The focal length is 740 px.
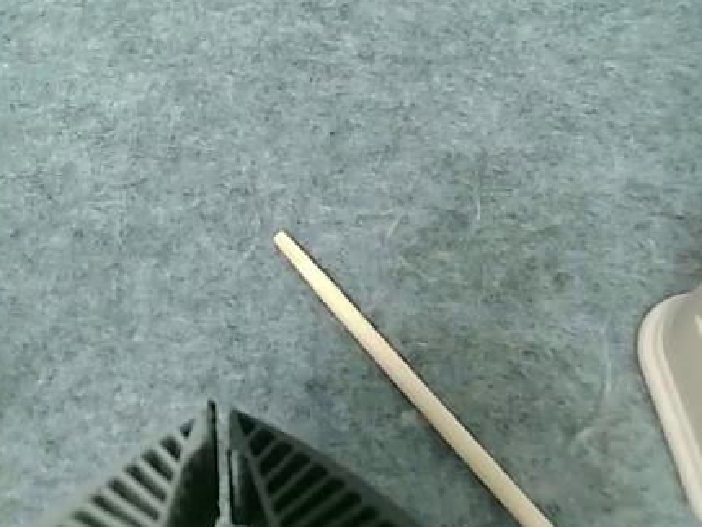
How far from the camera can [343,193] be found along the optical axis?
0.206 meters

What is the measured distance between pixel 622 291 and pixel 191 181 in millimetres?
119

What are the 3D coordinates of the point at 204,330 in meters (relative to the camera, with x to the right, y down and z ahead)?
(-0.038, 0.017, 0.189)

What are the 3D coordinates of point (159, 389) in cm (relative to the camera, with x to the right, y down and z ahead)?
(-4.8, 3.2, 18.3)

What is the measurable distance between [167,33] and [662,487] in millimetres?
181

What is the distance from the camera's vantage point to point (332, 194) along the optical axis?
205 mm

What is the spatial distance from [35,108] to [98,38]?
1.13 inches

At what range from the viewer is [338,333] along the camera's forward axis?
192 mm

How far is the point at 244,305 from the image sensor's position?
192 millimetres

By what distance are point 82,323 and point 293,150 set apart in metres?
0.075

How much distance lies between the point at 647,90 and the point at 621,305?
2.64 inches

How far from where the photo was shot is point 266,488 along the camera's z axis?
105 millimetres

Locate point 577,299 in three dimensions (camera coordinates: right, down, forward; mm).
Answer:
(59, 10, 200)

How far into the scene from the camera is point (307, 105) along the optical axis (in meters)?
0.215

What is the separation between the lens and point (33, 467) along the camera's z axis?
0.174 meters

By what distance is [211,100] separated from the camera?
0.212m

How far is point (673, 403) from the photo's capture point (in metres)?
0.186

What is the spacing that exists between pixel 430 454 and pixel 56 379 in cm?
9.6
